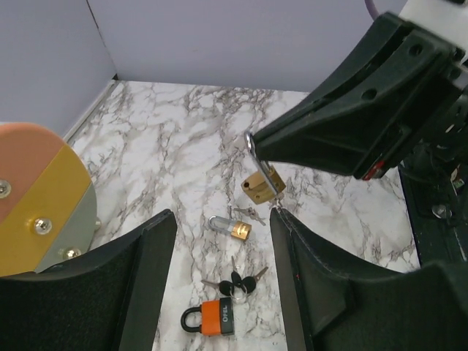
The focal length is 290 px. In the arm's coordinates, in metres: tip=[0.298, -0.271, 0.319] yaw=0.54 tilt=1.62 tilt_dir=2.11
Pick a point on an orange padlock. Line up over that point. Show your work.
Orange padlock: at (212, 321)
Spot straight below the gripper: (246, 349)
Error right in the image ≈ -0.043 m
Error up in the image ≈ 0.029 m
Image right, in the arm's axes = (cos(yaw), sin(yaw)) = (cos(0.54), sin(0.54)) = (0.858, 0.514)
Image up, in the arm's axes = (-sin(yaw), cos(yaw)) = (-0.514, 0.858)
Move = error right · image right + error up · image up = -0.043 · (0.858, 0.514) + 0.029 · (-0.514, 0.858) = (-0.052, 0.003) m
Goal = tip + move = (0.298, -0.271) + (-0.052, 0.003) = (0.246, -0.268) m
Distance to move = √((-0.052)² + 0.003²) = 0.052 m
Lined up to begin with (within 0.02 m)? 0.052 ≥ 0.02, so no
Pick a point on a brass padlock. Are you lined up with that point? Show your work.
Brass padlock: at (262, 186)
Spot straight below the gripper: (246, 349)
Error right in the image ≈ 0.025 m
Error up in the image ≈ 0.056 m
Image right, in the arm's axes = (cos(yaw), sin(yaw)) = (cos(0.54), sin(0.54)) = (0.858, 0.514)
Image up, in the arm's axes = (-sin(yaw), cos(yaw)) = (-0.514, 0.858)
Move = error right · image right + error up · image up = 0.025 · (0.858, 0.514) + 0.056 · (-0.514, 0.858) = (-0.007, 0.061) m
Goal = tip + move = (0.298, -0.271) + (-0.007, 0.061) = (0.291, -0.210) m
Distance to move = √((-0.007)² + 0.061²) = 0.061 m
Lined up (within 0.02 m)? 0.061 ≥ 0.02, so no
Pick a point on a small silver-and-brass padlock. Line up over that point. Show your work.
Small silver-and-brass padlock: at (232, 227)
Spot straight below the gripper: (246, 349)
Error right in the image ≈ -0.018 m
Error up in the image ≈ 0.179 m
Image right, in the arm's axes = (cos(yaw), sin(yaw)) = (cos(0.54), sin(0.54)) = (0.858, 0.514)
Image up, in the arm's axes = (-sin(yaw), cos(yaw)) = (-0.514, 0.858)
Move = error right · image right + error up · image up = -0.018 · (0.858, 0.514) + 0.179 · (-0.514, 0.858) = (-0.107, 0.144) m
Goal = tip + move = (0.298, -0.271) + (-0.107, 0.144) = (0.191, -0.127) m
Distance to move = √((-0.107)² + 0.144²) = 0.179 m
Lined up to begin with (within 0.02 m)? 0.179 ≥ 0.02, so no
